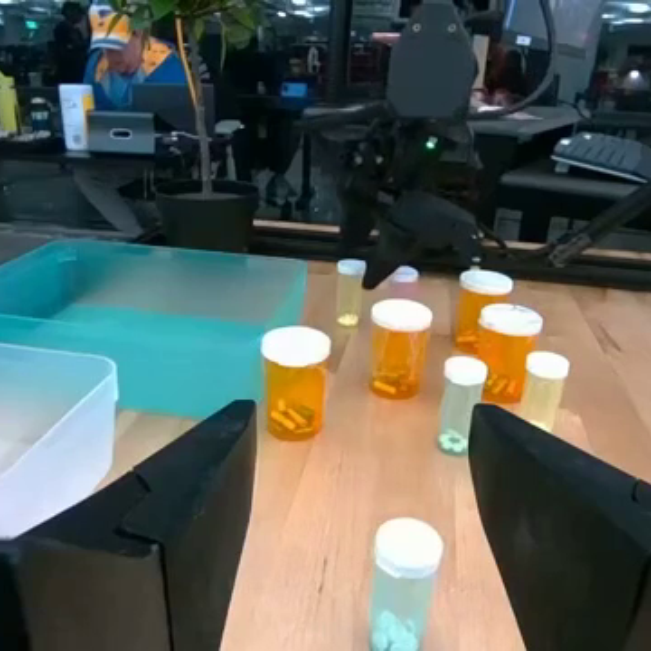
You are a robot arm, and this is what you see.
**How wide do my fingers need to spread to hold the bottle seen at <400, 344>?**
1.5 inches

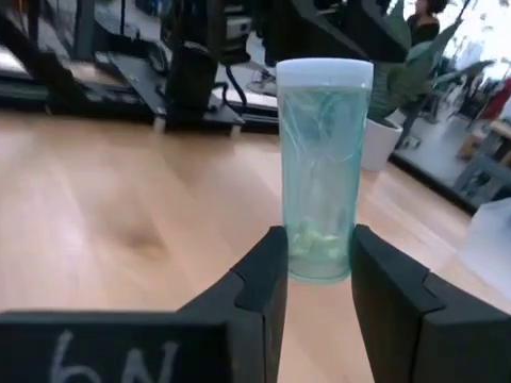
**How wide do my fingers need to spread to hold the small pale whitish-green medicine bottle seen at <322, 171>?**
0.9 inches

